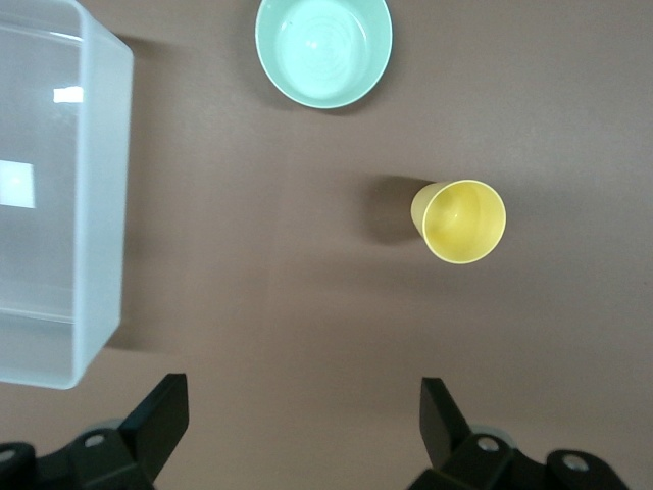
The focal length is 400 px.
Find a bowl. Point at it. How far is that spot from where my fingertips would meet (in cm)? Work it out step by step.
Where the fingertips would meet: at (304, 398), depth ≈ 16.4 cm
Bowl: at (323, 46), depth ≈ 38.5 cm
Ahead = object depth − fingertip depth = 38.5 − 16.4 = 22.1 cm
Right of the fingertips ≈ 0.5 cm
Down from the fingertips ≈ -26.1 cm
Total distance = √(ahead² + right² + down²) = √(22.1² + 0.5² + (-26.1)²) = 34.2 cm
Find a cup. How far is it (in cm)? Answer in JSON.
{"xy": [461, 221], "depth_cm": 41.9}
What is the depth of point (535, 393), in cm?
49.8
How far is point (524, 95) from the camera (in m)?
0.408
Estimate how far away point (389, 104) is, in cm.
40.3
